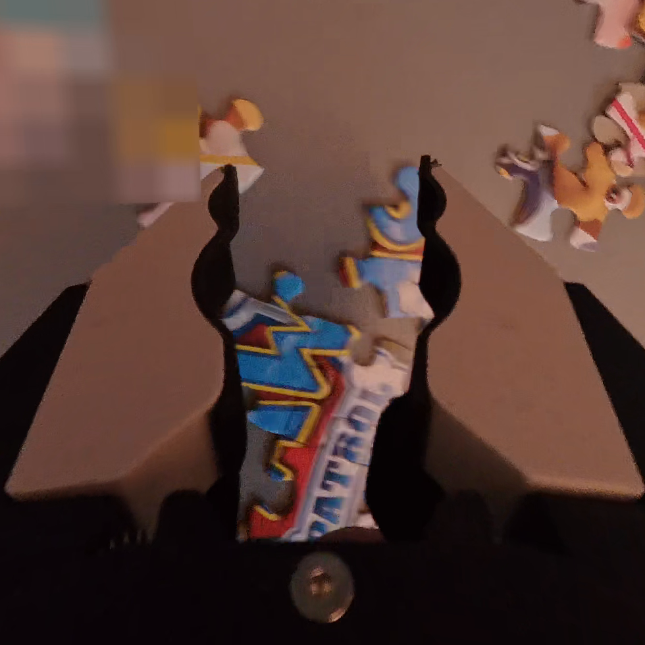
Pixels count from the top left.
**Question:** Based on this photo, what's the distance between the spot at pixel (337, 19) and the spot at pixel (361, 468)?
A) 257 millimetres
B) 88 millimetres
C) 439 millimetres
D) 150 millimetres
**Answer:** D)

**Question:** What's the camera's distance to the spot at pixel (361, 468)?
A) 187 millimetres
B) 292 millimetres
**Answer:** A)

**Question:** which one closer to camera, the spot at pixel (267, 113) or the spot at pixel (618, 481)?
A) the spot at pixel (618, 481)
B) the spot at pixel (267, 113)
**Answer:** A)

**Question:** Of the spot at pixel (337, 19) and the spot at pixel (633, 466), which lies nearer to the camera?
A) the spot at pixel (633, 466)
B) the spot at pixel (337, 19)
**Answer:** A)

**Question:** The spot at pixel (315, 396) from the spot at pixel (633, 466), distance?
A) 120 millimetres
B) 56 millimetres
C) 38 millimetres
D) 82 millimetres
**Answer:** A)

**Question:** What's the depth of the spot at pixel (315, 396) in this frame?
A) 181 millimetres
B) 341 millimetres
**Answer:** A)

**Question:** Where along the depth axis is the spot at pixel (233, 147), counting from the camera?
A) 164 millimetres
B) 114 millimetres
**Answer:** A)

